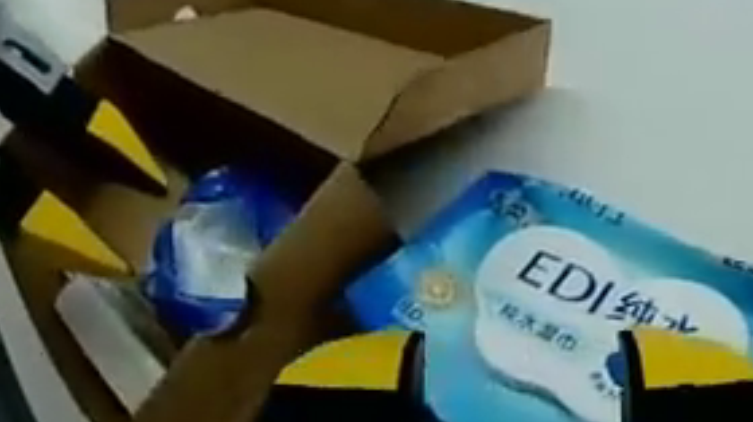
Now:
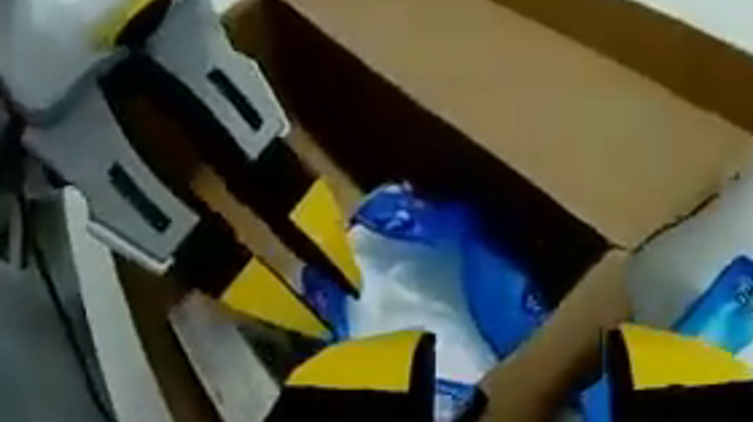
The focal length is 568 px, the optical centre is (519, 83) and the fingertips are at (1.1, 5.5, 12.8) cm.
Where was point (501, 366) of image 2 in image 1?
[259, 266]
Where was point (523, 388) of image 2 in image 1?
[287, 284]
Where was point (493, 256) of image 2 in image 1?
[281, 204]
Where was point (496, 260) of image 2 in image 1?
[283, 206]
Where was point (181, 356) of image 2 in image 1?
[72, 341]
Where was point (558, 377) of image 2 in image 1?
[322, 275]
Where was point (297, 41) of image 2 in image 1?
[134, 74]
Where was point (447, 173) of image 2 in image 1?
[247, 147]
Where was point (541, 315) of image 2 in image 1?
[291, 223]
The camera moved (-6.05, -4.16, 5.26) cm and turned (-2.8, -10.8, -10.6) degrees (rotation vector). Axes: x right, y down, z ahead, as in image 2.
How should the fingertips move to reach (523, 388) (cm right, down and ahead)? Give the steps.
In image 1: (287, 284)
Lens distortion: too large to triangulate
Depth ≈ 15.9 cm
Right of the camera ≈ 0.1 cm
Down from the camera ≈ 9.5 cm
Offset = (right, down, depth) - fingertips = (0.1, 9.5, 15.9) - (1.1, 5.5, 12.8) = (-1.0, 4.0, 3.1) cm
Would the fingertips close on that exact spot? no
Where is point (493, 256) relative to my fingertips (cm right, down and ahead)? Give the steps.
In image 1: (281, 204)
Lens distortion: noticeable, but triangulation still works here
Corrected for the turn = (281, 204) rotated by (2.8, 10.8, 10.6) degrees = (386, 136)
Parallax in y = 136 - 256 = -120 px
Pixels from centre = 136 - 83 = 53 px
Depth = (focal length · move down - pixels from centre · move ahead) / parallax = (568 · (-4.16) - 53 · 5.26) / (-120) = (-2362.88 - 278.78) / (-120) = -2641.66 / (-120) = 22.0 cm
Right of the camera ≈ -1.0 cm
Down from the camera ≈ 6.9 cm
Offset = (right, down, depth) - fingertips = (-1.0, 6.9, 22.0) - (1.1, 5.5, 12.8) = (-2.1, 1.4, 9.2) cm
Would the fingertips close on that exact spot? no
